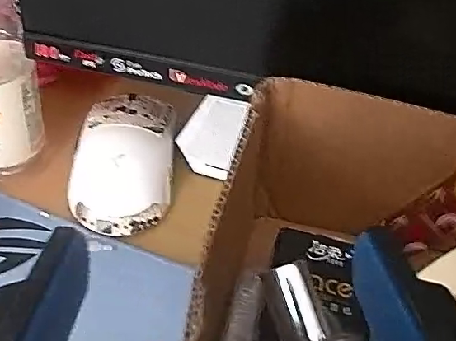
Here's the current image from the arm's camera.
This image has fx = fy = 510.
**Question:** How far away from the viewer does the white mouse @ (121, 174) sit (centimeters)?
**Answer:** 29.1 cm

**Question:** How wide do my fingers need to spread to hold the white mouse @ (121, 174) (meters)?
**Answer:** 0.060 m

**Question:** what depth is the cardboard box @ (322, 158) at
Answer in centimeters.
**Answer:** 26.0 cm

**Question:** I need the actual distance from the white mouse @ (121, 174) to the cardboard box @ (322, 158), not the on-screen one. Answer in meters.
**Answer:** 0.116 m

